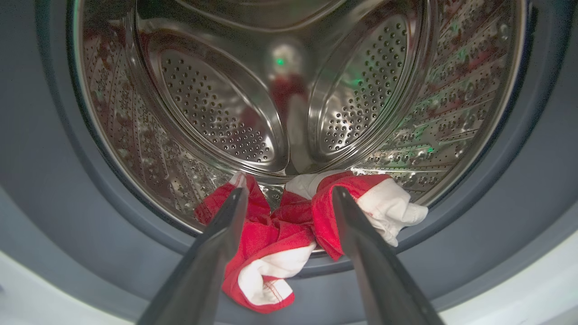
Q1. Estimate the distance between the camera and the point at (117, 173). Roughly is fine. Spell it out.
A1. twenty centimetres

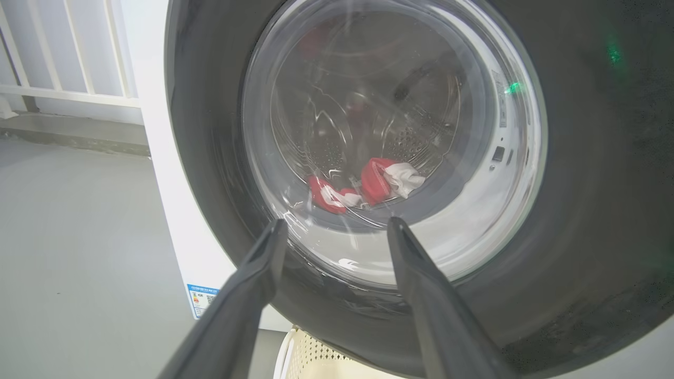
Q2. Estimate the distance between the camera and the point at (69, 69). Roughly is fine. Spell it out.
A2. one hundred nine centimetres

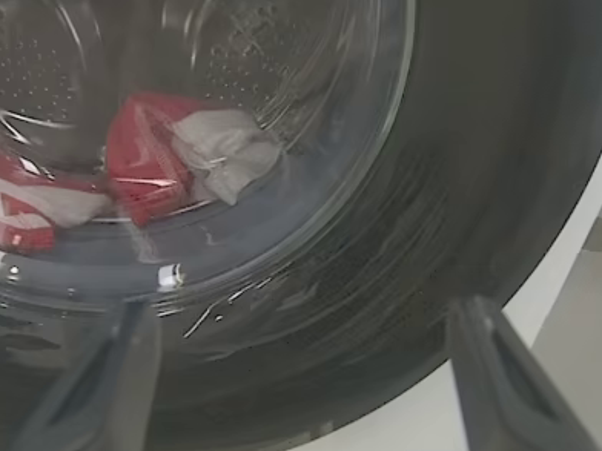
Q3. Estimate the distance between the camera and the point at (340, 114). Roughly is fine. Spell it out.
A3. forty-three centimetres

